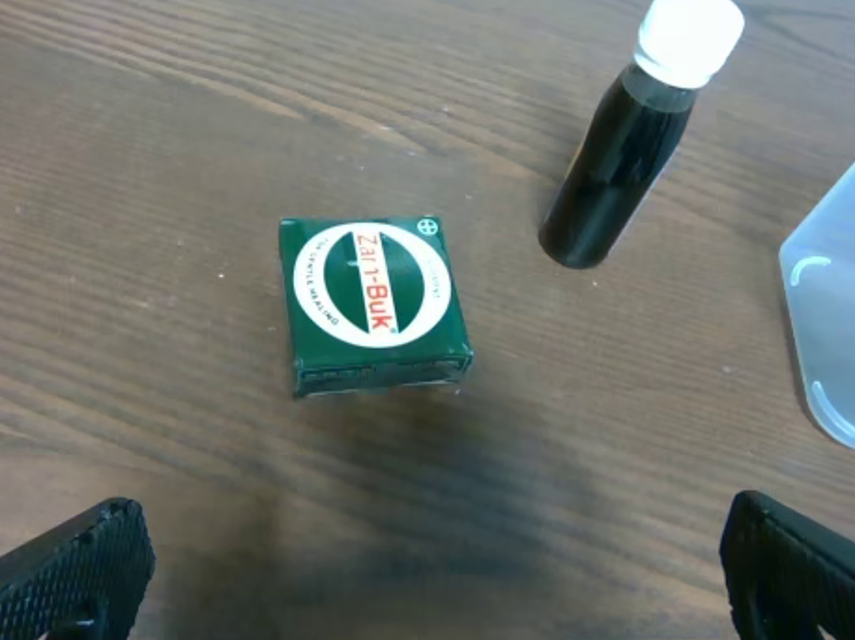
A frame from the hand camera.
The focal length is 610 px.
Operator: From the camera's view, to which side is the white cap at (693,23) displaced from the gripper, left or right?
Robot: Right.
Operator: If the robot grabbed at the view's centre and missed the white cap at (693,23), which way should the next attempt move, right or left?
Robot: Right.
